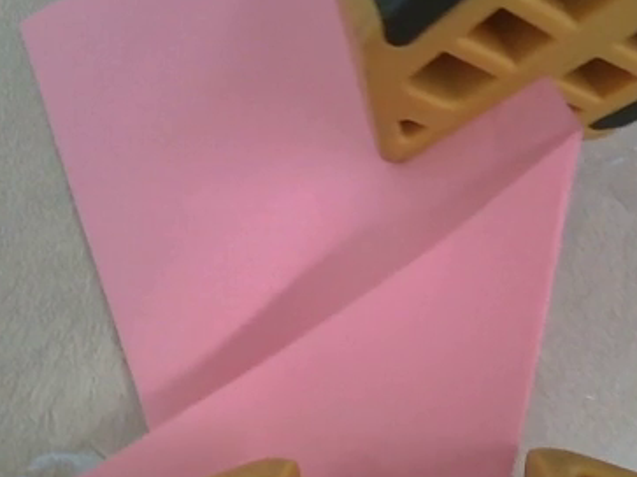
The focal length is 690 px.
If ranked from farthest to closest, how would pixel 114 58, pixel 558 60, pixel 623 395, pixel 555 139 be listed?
1. pixel 114 58
2. pixel 623 395
3. pixel 555 139
4. pixel 558 60

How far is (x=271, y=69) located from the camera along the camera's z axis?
0.531 ft

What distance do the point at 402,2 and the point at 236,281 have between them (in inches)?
3.04

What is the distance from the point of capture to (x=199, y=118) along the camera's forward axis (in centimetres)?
15.6

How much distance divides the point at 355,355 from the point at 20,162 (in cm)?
8.2

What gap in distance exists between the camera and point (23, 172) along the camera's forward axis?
0.494 ft

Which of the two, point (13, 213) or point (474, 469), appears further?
point (13, 213)

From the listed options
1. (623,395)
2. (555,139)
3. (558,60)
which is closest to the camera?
(558,60)

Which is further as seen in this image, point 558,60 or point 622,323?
point 622,323

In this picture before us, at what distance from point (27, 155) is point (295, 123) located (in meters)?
0.057

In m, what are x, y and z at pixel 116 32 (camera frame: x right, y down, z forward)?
(-0.046, -0.048, 0.164)

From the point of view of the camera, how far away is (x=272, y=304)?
0.141 m

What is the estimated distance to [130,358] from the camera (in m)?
0.137

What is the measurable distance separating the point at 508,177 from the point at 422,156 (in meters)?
0.020

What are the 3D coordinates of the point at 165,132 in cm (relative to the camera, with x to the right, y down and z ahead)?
(-3.3, -2.3, 15.5)

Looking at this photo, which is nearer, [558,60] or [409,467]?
[558,60]

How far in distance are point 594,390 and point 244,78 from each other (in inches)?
4.07

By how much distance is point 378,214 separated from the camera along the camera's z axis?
5.82 inches

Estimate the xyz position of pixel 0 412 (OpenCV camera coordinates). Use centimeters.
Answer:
(-5.8, 3.2, 13.3)

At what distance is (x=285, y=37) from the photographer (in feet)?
0.542

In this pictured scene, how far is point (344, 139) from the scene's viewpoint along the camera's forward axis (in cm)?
15.5

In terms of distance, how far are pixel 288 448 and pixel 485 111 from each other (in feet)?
0.228

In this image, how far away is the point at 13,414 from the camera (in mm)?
133
